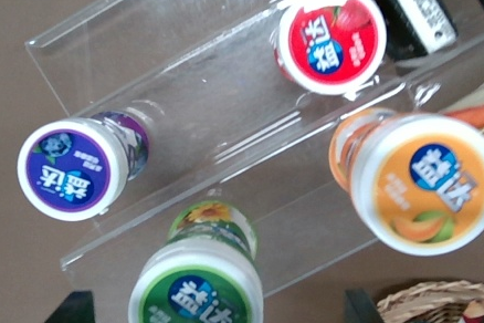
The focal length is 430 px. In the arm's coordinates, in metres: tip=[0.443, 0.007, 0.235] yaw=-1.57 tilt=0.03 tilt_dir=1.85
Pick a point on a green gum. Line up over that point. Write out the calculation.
Green gum: at (198, 295)
Going straight down, the gripper lands at: (227, 276)
Gap right in the picture ≈ -0.012 m
Gap up in the picture ≈ -0.007 m
Picture right, in the arm's axes = (cos(yaw), sin(yaw)) = (cos(-1.57), sin(-1.57)) = (0.001, -1.000)
Picture up, in the arm's axes = (-sin(yaw), cos(yaw)) = (1.000, 0.001)
Move = gap right × picture right + gap up × picture up = -0.012 × (0.001, -1.000) + (-0.007) × (1.000, 0.001) = (-0.007, 0.012) m
Goal = tip + move = (0.443, 0.007) + (-0.007, 0.012) = (0.436, 0.019) m
Distance to move = √((-0.007)² + 0.012²) = 0.014 m
Lined up before moving (within 0.02 m)? 0.014 < 0.02, so yes
